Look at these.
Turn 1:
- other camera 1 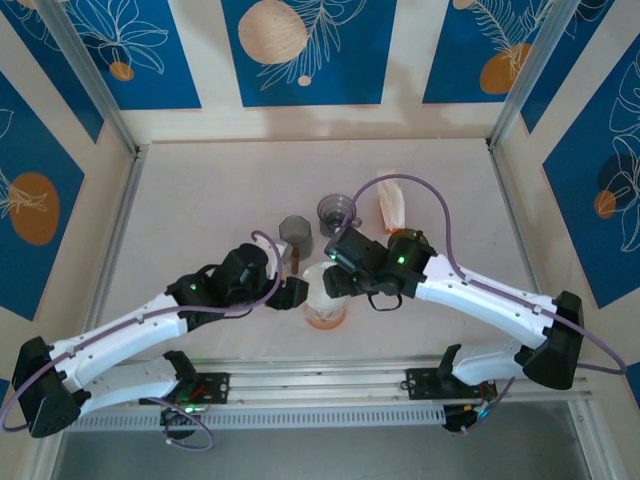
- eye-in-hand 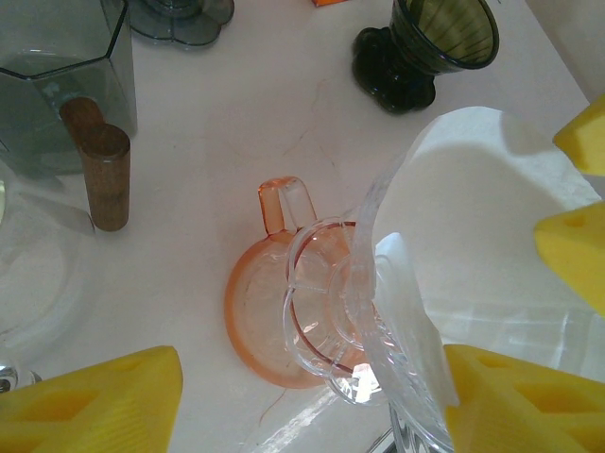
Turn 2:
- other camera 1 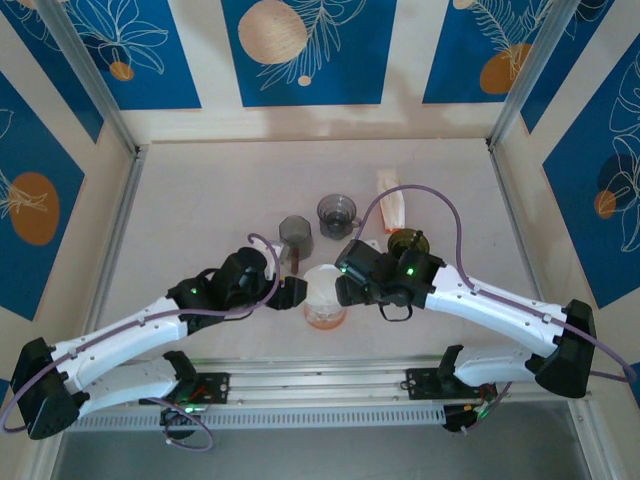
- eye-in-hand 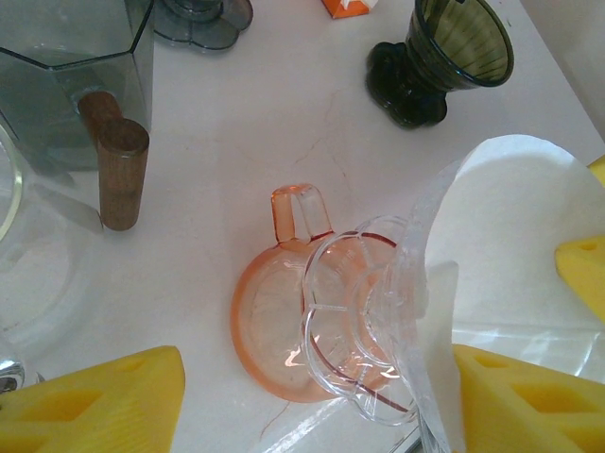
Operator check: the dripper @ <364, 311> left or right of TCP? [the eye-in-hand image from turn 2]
right

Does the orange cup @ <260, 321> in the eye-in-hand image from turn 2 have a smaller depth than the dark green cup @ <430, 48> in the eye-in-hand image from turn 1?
yes

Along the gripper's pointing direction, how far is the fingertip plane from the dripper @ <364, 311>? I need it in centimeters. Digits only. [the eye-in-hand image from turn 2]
6.2

